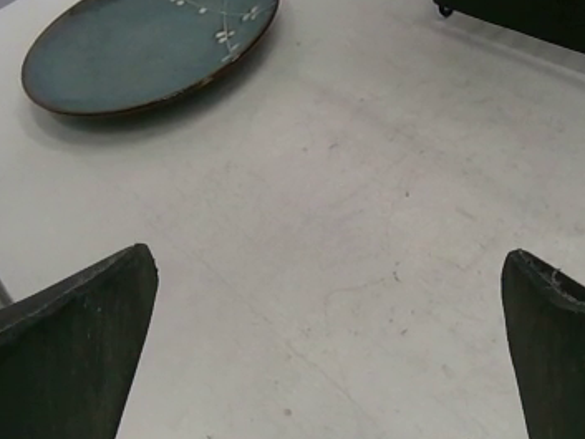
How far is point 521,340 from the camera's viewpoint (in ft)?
0.437

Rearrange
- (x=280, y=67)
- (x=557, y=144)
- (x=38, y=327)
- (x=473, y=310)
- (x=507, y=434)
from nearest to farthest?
(x=38, y=327)
(x=507, y=434)
(x=473, y=310)
(x=557, y=144)
(x=280, y=67)

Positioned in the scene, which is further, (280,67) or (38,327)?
(280,67)

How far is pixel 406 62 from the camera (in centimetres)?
45.1

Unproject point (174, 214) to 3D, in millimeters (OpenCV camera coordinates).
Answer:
(-72, -3, 414)

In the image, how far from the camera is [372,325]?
1.056 ft

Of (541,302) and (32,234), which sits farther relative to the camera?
(32,234)

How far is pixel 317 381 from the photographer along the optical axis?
0.311 m

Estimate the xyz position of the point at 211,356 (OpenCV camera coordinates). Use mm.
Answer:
(-40, 69, 337)

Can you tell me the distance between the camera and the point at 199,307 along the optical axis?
0.360 m

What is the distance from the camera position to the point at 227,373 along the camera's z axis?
0.328 m

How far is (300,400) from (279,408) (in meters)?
0.011

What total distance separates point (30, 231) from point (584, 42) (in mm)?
371

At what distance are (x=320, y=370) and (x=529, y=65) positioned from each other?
0.811ft

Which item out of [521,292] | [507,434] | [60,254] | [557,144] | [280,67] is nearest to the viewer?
[521,292]

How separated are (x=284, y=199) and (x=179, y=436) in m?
0.148

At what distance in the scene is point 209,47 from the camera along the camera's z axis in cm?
51.5

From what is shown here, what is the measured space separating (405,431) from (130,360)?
17.8cm

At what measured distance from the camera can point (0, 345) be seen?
0.306 ft

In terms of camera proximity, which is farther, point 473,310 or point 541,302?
point 473,310

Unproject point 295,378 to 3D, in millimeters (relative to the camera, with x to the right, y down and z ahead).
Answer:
(2, 76, 315)

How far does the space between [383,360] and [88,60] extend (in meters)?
0.372

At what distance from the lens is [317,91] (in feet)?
1.497
